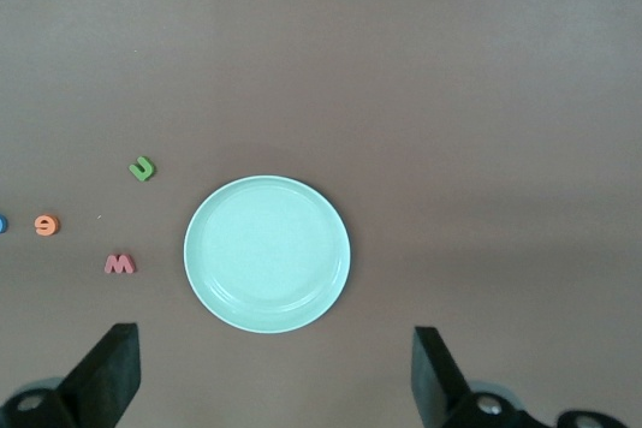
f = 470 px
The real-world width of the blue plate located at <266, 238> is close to 197 mm.
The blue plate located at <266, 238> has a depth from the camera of 570 mm.
